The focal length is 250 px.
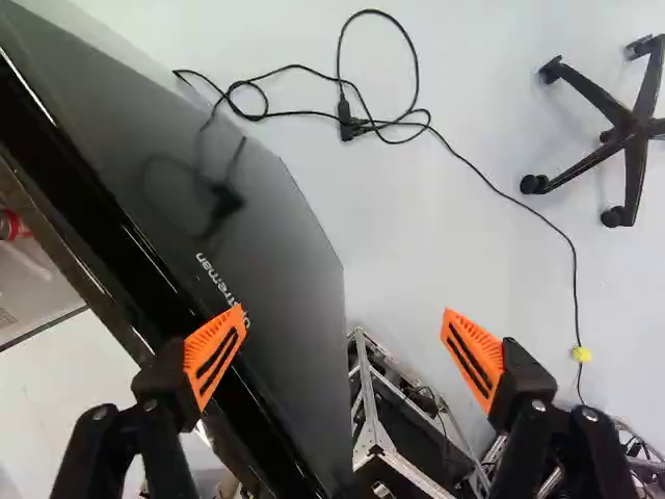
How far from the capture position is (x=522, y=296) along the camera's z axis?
3.337 ft

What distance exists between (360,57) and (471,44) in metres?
0.37

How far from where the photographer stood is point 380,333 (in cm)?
103.5

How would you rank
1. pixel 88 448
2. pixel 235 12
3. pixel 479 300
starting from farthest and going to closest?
pixel 479 300 → pixel 235 12 → pixel 88 448

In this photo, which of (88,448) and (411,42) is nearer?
(88,448)

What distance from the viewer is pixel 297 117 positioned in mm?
844

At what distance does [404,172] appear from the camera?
35.11 inches

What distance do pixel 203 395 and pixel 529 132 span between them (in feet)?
3.83

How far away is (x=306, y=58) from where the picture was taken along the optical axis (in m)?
0.80

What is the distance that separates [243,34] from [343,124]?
0.42m

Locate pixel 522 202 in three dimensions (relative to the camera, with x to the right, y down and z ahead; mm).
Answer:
(678, -217, 926)

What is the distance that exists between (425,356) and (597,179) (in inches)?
37.49

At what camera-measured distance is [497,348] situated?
0.13m

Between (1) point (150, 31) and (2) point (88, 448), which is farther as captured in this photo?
(1) point (150, 31)

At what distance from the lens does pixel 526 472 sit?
0.263ft

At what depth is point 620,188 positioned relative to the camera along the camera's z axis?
0.92 m

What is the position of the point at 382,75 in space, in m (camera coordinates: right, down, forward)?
(0.137, -0.611, 0.816)

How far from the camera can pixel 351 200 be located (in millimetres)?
912

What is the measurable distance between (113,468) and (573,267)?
136.6 centimetres

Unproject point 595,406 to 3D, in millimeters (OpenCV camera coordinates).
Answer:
(1214, 702, 1139)

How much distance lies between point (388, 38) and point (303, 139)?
0.41 m

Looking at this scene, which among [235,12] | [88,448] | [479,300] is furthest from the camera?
[479,300]

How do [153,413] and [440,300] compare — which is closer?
[153,413]
